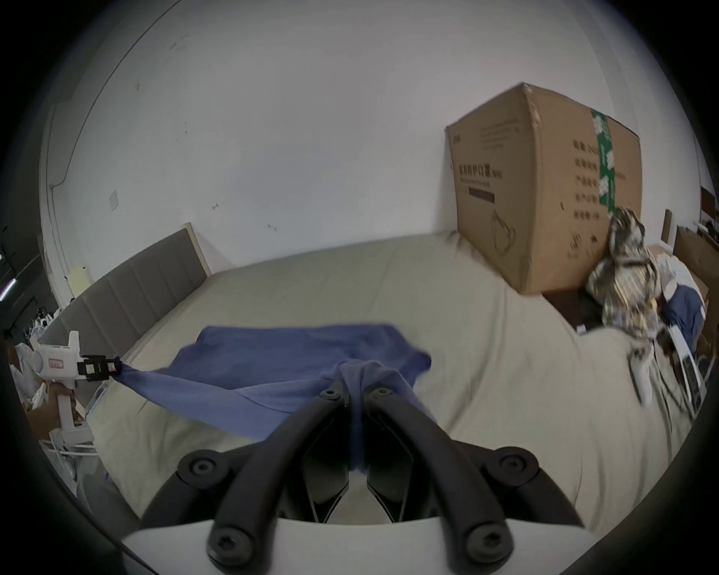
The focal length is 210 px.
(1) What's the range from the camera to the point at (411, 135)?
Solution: Around 74.9cm.
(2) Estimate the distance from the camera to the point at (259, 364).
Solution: Estimated at 39.9cm.
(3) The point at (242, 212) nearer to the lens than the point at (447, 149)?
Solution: No.
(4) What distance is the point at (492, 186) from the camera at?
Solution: Estimated at 49.7cm.
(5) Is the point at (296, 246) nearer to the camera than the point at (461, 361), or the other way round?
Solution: I'd say the point at (461, 361).
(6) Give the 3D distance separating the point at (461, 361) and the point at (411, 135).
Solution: They're about 89.1cm apart.
